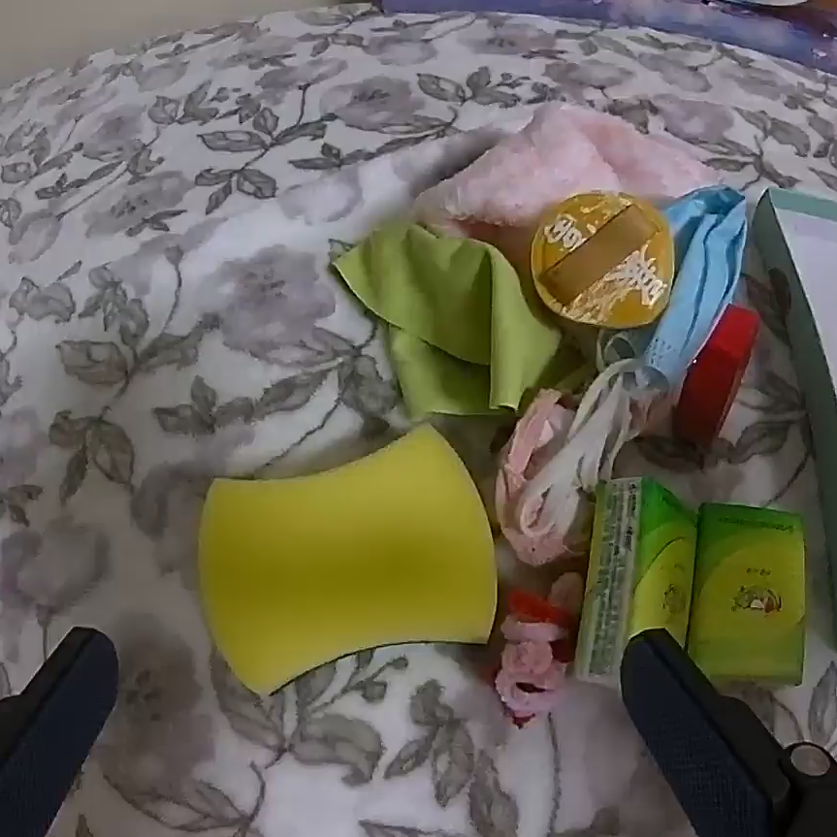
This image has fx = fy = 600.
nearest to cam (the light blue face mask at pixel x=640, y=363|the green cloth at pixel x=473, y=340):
the light blue face mask
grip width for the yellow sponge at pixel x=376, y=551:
61mm
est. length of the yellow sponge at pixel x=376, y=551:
98mm
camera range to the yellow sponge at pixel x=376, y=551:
189mm
